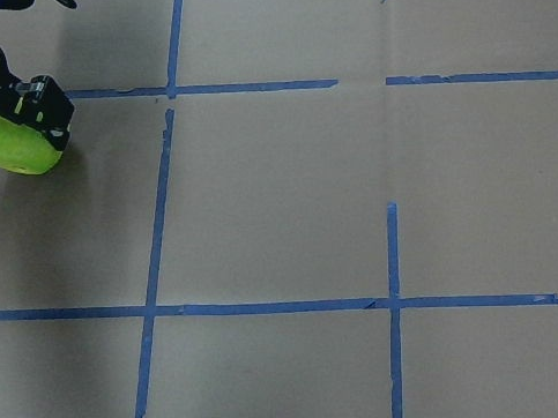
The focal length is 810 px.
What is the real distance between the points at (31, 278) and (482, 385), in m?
0.457
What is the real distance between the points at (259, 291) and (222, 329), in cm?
5.0
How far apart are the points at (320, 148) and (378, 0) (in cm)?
19.0
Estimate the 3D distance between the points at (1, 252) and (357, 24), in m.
0.445
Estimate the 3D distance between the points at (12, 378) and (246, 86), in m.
0.369
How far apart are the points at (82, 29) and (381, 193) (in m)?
0.403
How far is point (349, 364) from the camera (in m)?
0.766
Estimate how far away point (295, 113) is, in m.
0.872
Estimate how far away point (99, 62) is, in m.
0.911
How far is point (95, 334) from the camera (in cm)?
79.2
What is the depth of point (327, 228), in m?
0.822
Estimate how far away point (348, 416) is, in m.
0.745
